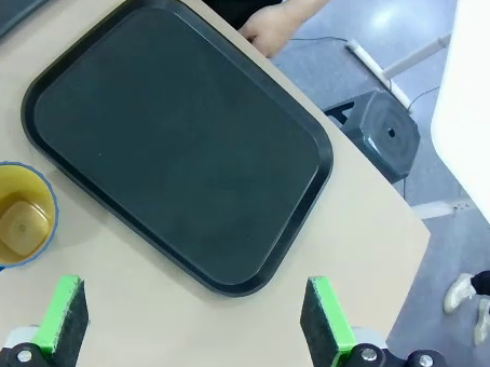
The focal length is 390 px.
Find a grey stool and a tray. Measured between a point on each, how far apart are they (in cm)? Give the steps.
Grey stool: pixel (371, 118), depth ≈ 119.2 cm
Tray: pixel (153, 112), depth ≈ 44.1 cm
Difference in the image plane ≈ 63.1 cm
Depth difference = 119.2 − 44.1 = 75.1 cm
Total distance = √(difference in the image plane² + depth difference²) = √(63.1² + 75.1²) = 98.1 cm
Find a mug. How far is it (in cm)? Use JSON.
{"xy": [8, 206], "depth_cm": 35.6}
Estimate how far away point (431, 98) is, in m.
1.934
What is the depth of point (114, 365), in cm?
37.5
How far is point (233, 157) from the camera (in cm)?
46.5
